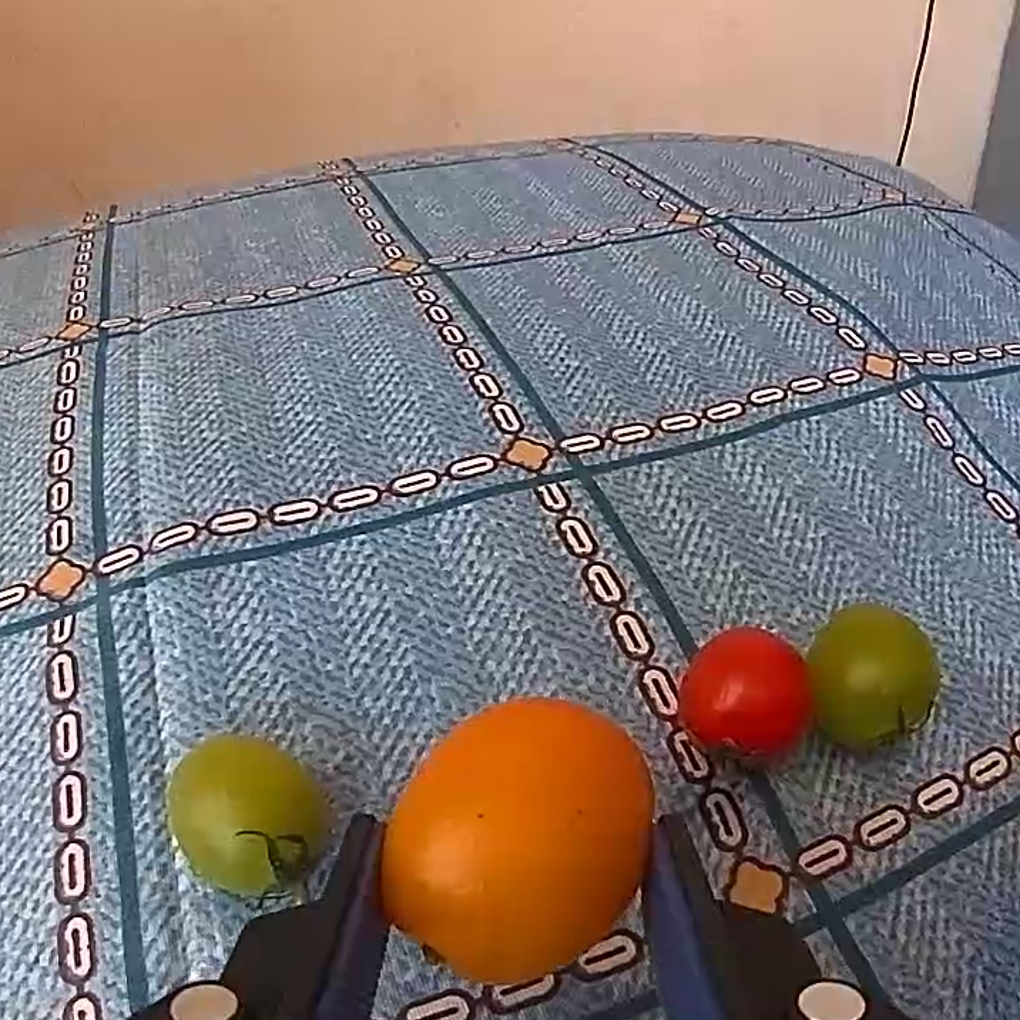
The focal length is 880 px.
- In a horizontally flipped copy of this photo, which side of the red tomato near [745, 695] would the green fruit near [247, 805] be on: left or right?
(1) right
(2) left
- 1
- To check whether a tray fits between them, you run a ruler from the red tomato near [745, 695] toward the green fruit near [247, 805]. Which way in the picture does it point, left or right?
(1) right
(2) left
- 2
